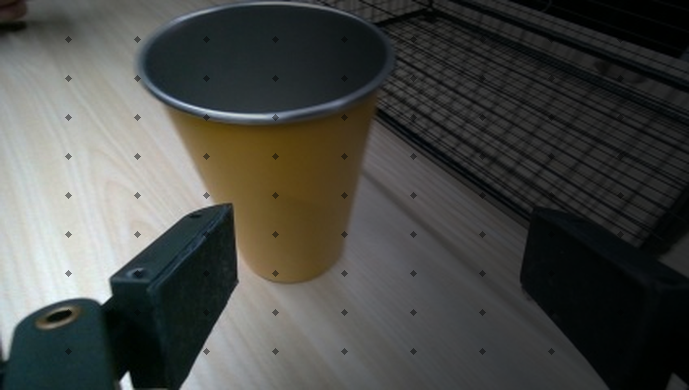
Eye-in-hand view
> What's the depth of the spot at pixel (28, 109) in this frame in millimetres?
I'd estimate 276 mm.
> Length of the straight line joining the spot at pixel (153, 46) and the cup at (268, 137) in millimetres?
Just about 62 mm.
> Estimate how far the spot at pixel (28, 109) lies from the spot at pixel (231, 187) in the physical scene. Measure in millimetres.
They're about 266 mm apart.
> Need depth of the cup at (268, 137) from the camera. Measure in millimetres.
Depth: 101 mm.
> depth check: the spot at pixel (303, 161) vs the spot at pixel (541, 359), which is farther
The spot at pixel (541, 359) is farther.
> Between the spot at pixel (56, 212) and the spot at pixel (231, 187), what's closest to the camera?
The spot at pixel (231, 187) is nearer.
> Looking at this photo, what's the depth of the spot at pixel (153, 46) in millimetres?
It's 124 mm away.
